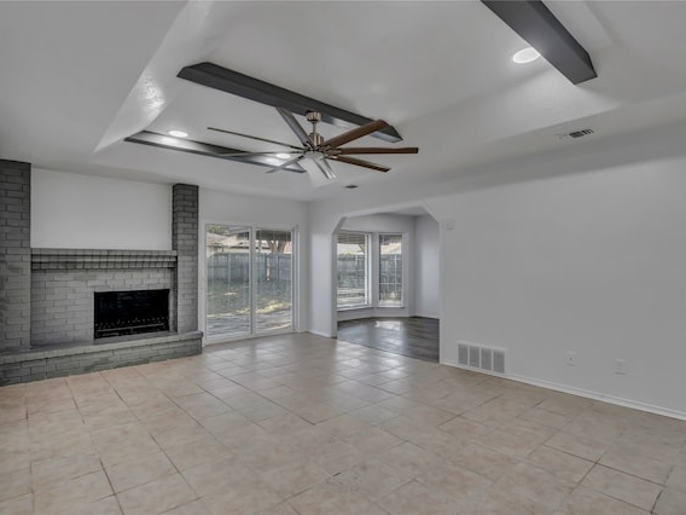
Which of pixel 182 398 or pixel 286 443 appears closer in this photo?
pixel 286 443

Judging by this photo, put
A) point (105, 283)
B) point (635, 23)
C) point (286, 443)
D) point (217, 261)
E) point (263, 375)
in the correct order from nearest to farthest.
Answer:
point (635, 23) → point (286, 443) → point (263, 375) → point (105, 283) → point (217, 261)

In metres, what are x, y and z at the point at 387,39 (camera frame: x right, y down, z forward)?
(0.31, -1.49, 2.63)

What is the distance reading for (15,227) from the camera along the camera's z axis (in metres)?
4.78

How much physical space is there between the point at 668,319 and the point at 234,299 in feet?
19.4

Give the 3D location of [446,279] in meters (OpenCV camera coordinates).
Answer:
(1.40, 0.30, 5.13)

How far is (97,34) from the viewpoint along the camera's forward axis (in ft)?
6.88

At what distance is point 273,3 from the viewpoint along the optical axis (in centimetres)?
229

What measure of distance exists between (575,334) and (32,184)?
6718mm

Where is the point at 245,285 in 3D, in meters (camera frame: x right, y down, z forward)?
(-1.71, 0.50, 6.92)

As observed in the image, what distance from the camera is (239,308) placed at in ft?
22.6

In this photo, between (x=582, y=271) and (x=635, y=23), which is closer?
(x=635, y=23)

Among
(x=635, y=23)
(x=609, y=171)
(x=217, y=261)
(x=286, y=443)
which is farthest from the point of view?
(x=217, y=261)

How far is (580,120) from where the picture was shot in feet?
10.4

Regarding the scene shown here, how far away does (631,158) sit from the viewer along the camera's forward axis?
353cm

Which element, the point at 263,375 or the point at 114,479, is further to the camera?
the point at 263,375

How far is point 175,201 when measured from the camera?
6.04m

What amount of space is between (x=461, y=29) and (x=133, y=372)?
509 cm

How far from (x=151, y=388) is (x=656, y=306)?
5106 mm

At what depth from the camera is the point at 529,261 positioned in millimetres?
4291

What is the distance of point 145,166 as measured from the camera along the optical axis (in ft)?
16.9

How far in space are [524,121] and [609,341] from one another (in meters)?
2.27

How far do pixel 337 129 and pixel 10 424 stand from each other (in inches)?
161
